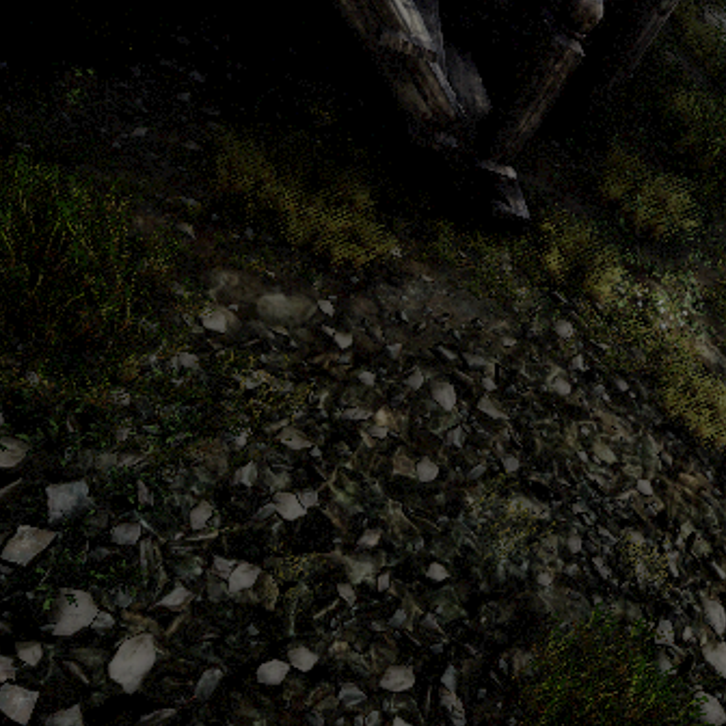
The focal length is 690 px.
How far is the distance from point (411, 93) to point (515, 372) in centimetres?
201

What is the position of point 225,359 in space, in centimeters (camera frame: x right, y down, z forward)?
(-68, -2, 379)

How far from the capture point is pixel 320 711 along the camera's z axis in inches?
114

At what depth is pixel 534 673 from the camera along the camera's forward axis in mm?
3303

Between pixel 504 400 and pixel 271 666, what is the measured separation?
2.22 meters

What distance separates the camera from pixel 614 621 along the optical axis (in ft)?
10.9

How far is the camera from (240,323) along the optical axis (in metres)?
4.05

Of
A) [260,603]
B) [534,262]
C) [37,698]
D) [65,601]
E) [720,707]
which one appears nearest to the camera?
[37,698]

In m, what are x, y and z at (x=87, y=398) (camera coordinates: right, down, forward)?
(-1.17, 0.16, 3.34)

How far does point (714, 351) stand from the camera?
230 inches

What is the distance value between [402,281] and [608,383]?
1723 millimetres

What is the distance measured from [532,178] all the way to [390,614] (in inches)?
184

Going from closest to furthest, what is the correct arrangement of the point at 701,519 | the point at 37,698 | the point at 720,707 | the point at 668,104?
the point at 37,698 → the point at 720,707 → the point at 701,519 → the point at 668,104

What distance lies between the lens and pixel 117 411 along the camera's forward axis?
11.3 ft

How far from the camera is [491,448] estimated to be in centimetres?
414

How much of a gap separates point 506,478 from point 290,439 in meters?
1.33

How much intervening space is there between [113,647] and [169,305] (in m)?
1.78

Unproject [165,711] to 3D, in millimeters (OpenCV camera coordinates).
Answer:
(-692, 1275, 2703)

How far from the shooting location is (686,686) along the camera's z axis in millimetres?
3524

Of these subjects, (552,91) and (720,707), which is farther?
(552,91)

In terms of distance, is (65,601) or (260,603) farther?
(260,603)

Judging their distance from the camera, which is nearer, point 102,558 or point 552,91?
point 102,558

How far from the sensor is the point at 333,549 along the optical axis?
11.0 feet
